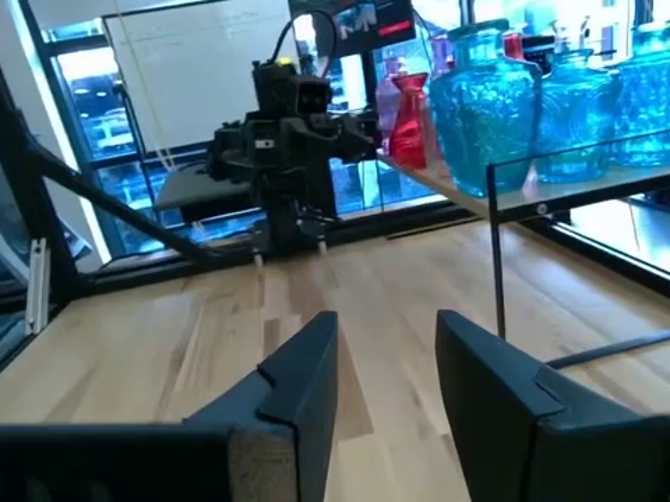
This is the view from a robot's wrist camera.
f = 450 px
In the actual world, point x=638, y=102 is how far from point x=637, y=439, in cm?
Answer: around 38.9 centimeters
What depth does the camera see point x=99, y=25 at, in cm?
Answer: around 320.5 centimeters
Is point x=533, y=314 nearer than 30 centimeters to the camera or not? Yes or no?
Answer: no
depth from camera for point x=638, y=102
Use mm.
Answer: around 344 millimeters
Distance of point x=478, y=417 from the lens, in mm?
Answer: around 80 millimeters
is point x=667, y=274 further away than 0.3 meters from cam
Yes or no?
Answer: yes
